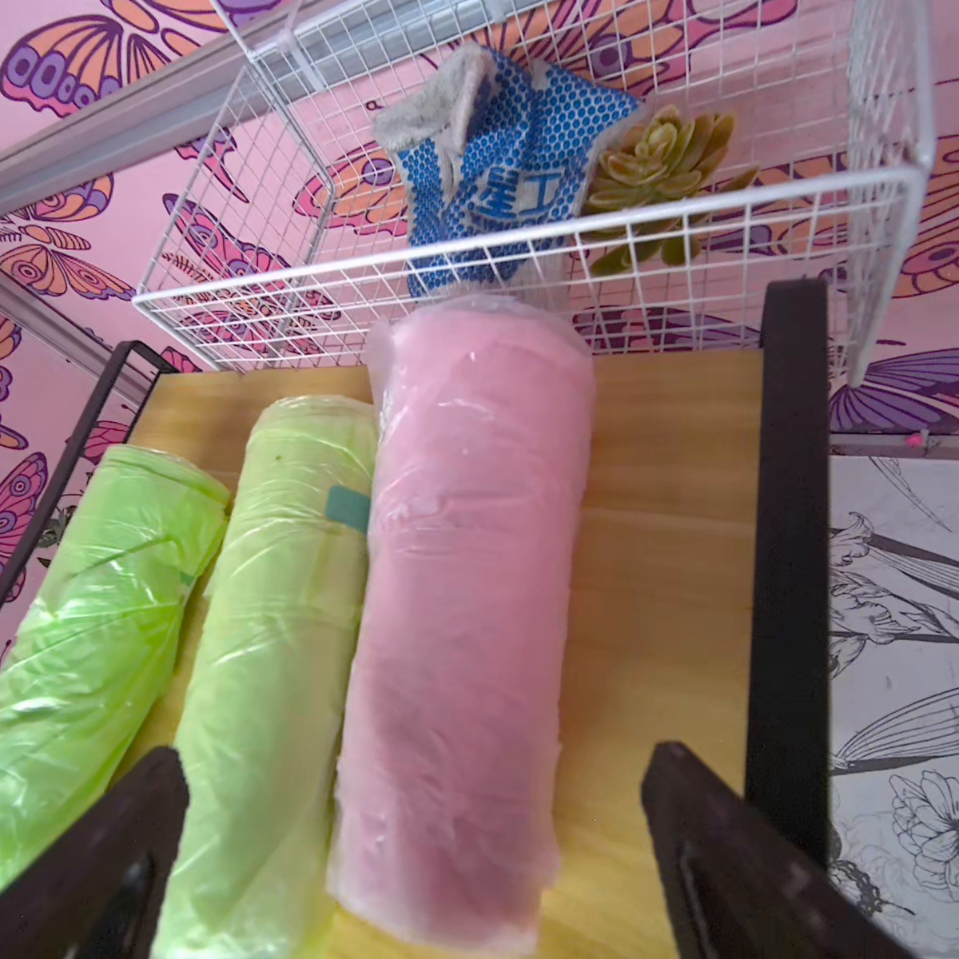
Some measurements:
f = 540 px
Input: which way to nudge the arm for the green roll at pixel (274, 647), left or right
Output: Left.
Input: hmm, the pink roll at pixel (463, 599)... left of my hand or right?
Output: Right.
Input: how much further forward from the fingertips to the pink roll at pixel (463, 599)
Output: Around 3.1 cm.
